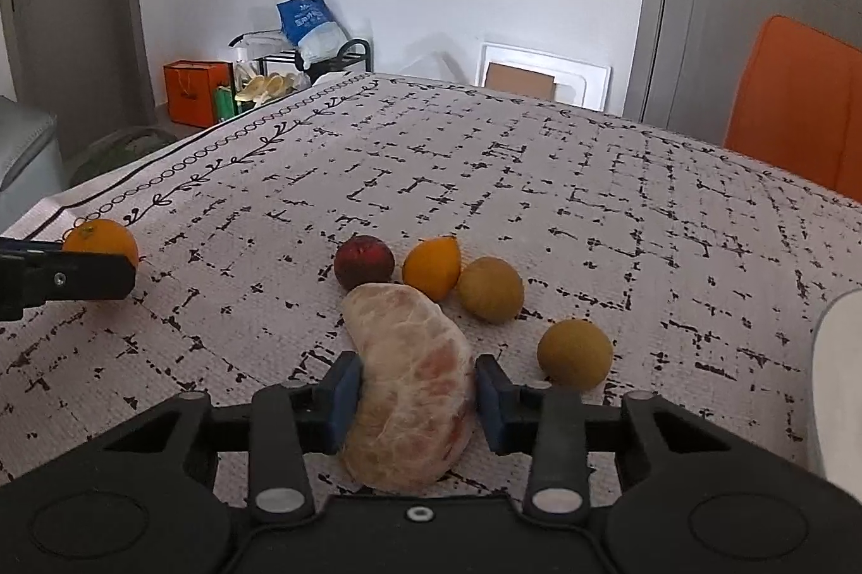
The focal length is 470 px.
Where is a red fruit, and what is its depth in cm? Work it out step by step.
Pixel: (362, 258)
Endpoints: (333, 267), (392, 254)
Size in pixels = sqrt((392 - 333)^2 + (267 - 254)^2) = 60 px
Actual size: about 2.6 cm
Depth = focal length * actual size / size in pixels = 470 * 2.6 / 60 = 20.4 cm
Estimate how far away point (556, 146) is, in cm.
34.2
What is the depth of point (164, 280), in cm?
20.5
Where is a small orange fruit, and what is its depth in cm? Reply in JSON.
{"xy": [98, 236], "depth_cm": 16.6}
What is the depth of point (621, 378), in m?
0.17
